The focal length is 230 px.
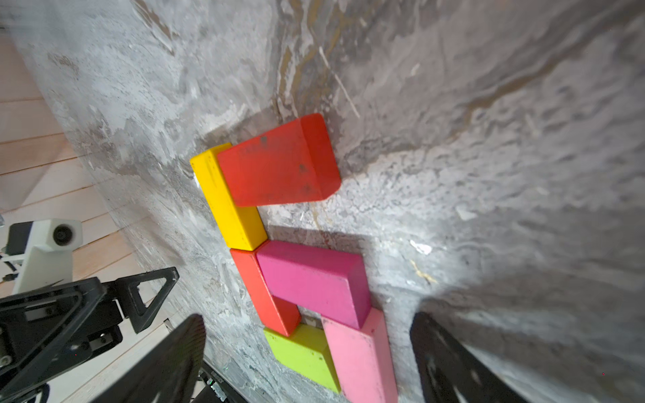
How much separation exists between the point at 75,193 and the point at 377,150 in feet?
2.323

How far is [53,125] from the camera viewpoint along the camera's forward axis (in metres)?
0.484

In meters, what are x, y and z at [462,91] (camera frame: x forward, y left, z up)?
(0.060, -0.041, 0.027)

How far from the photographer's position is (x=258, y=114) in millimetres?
109

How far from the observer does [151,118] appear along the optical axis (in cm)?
18.0

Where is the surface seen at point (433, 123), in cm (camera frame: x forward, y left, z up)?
(6.7, -3.7, 2.1)

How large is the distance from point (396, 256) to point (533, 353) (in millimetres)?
51

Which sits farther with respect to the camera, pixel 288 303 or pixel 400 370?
pixel 288 303

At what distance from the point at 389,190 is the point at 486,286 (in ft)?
0.143

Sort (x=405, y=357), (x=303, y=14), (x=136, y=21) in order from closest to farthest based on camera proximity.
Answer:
(x=303, y=14) < (x=405, y=357) < (x=136, y=21)

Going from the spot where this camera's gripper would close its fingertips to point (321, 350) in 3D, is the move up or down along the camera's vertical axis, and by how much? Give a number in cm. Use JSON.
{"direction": "down", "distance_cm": 3.5}

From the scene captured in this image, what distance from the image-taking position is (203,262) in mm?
241

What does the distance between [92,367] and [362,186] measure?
2.679 feet

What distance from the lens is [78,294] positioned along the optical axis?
0.172 m

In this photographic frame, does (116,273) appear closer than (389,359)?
No

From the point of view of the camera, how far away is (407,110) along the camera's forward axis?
0.070m

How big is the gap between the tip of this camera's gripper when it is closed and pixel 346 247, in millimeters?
36

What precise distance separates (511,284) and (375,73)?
0.076 metres

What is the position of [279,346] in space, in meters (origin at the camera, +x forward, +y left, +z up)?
(0.167, 0.022, -0.102)

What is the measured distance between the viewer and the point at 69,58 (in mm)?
245

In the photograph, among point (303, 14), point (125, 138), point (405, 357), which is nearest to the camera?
point (303, 14)

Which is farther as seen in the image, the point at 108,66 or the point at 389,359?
the point at 108,66

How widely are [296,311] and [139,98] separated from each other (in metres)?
0.194

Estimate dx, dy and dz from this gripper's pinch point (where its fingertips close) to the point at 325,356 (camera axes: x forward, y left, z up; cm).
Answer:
(4.0, -0.9, -3.7)

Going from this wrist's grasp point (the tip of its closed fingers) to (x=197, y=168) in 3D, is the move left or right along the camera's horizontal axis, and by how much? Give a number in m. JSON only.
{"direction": "left", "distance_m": 0.067}

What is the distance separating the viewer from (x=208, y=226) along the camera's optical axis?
0.195 metres

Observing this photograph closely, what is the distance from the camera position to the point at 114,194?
0.373 m
